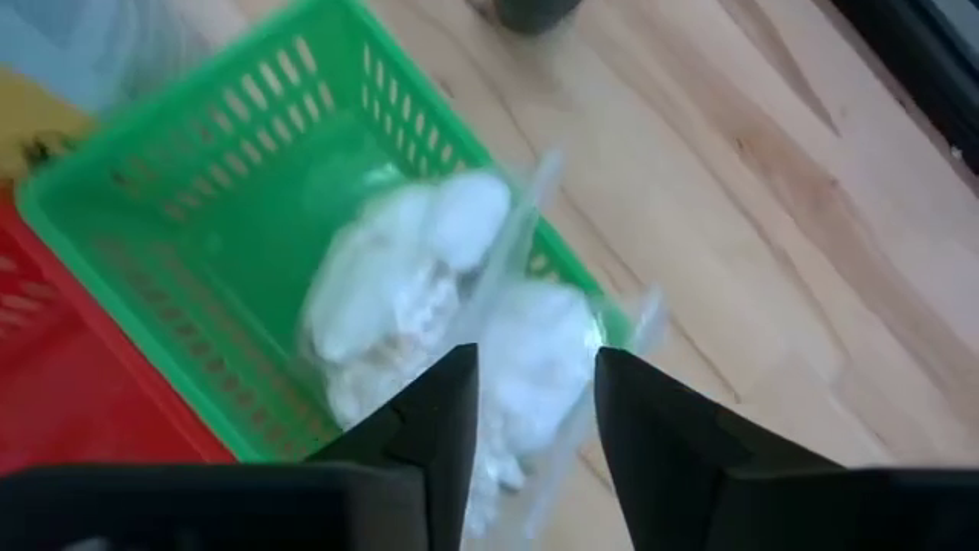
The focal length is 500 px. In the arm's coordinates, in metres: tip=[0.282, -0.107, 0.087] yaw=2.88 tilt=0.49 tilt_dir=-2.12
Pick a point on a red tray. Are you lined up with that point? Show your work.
Red tray: pixel (94, 407)
Spot straight below the gripper: (514, 355)
Gap right in the image ≈ -0.146 m
Gap up in the image ≈ -0.024 m
Image right, in the arm's axes = (cos(yaw), sin(yaw)) = (cos(2.88), sin(2.88)) = (-0.966, 0.259)
Image up, in the arm's axes = (-sin(yaw), cos(yaw)) = (-0.259, -0.966)
Move = gap right * image right + gap up * image up = -0.146 * (-0.966, 0.259) + (-0.024) * (-0.259, -0.966) = (0.147, -0.015) m
Target = tip + move = (0.282, -0.107) + (0.147, -0.015) = (0.429, -0.122) m
Distance to move = sqrt(0.147^2 + (-0.015)^2) = 0.148 m
Lined up (within 0.02 m)? 0.148 >= 0.02, so no
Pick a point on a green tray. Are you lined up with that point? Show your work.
Green tray: pixel (188, 215)
Spot straight below the gripper: (514, 355)
Gap right in the image ≈ -0.114 m
Gap up in the image ≈ 0.049 m
Image right, in the arm's axes = (cos(yaw), sin(yaw)) = (cos(2.88), sin(2.88)) = (-0.966, 0.259)
Image up, in the arm's axes = (-sin(yaw), cos(yaw)) = (-0.259, -0.966)
Move = gap right * image right + gap up * image up = -0.114 * (-0.966, 0.259) + 0.049 * (-0.259, -0.966) = (0.097, -0.077) m
Target = tip + move = (0.282, -0.107) + (0.097, -0.077) = (0.379, -0.184) m
Distance to move = sqrt(0.097^2 + (-0.077)^2) = 0.124 m
Lined up (within 0.02 m)? 0.124 >= 0.02, so no
